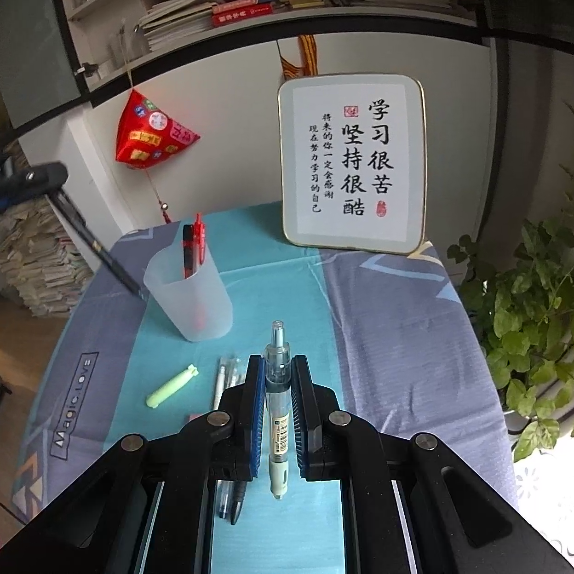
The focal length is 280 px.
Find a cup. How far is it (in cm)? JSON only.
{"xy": [188, 294], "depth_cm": 25.8}
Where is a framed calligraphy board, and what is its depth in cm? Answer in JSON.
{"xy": [351, 163], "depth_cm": 32.3}
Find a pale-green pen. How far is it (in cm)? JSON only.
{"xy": [278, 404], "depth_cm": 11.7}
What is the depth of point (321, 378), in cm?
25.5
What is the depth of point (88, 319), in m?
0.381
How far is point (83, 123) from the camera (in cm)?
52.2
